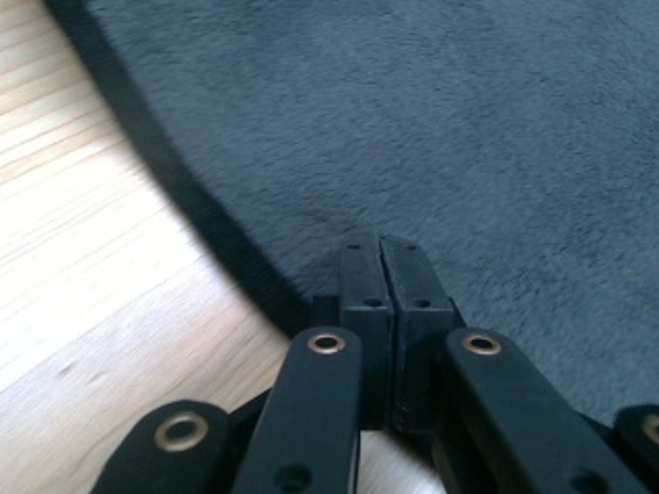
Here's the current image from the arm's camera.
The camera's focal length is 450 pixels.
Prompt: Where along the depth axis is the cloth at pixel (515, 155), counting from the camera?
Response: 14.8 cm from the camera.

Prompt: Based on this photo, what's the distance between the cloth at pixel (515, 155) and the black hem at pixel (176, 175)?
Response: approx 10.8 cm

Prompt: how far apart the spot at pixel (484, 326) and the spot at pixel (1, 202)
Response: Roughly 12.4 cm in a straight line.

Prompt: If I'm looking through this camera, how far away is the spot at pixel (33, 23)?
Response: It's 13.4 cm away.

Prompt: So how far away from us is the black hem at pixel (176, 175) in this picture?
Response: I'd say 12.2 cm.

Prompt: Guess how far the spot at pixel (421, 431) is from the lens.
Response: About 7.9 cm.

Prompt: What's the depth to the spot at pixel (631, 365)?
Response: About 11.7 cm from the camera.

